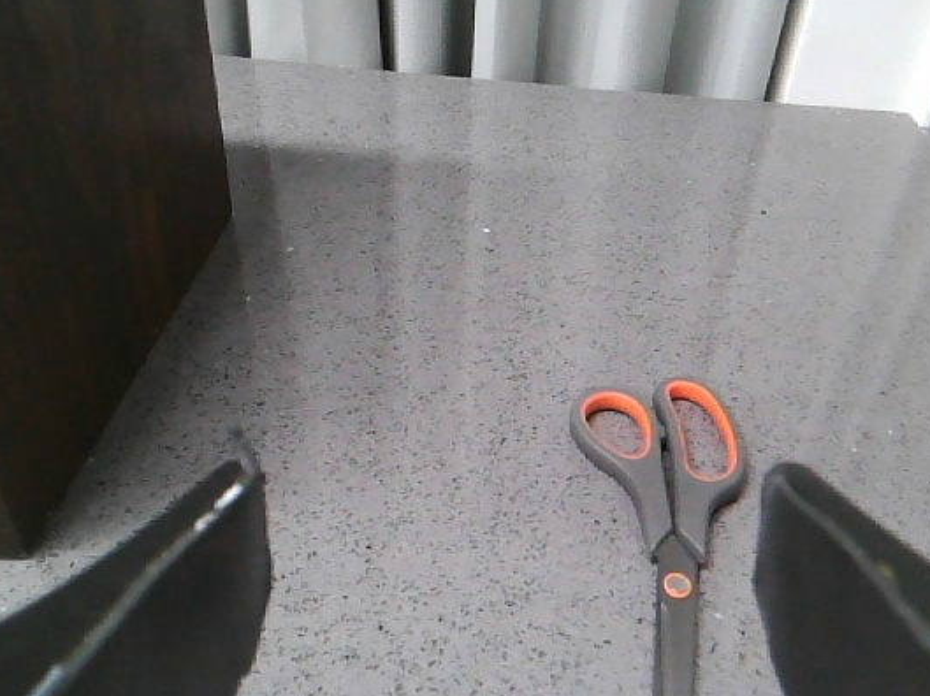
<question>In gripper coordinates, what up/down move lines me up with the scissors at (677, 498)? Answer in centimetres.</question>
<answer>down 13.9 centimetres</answer>
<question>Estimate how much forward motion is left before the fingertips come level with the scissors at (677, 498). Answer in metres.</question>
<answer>0.207 metres</answer>
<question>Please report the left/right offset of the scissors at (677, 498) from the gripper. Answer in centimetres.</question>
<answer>right 6.6 centimetres</answer>
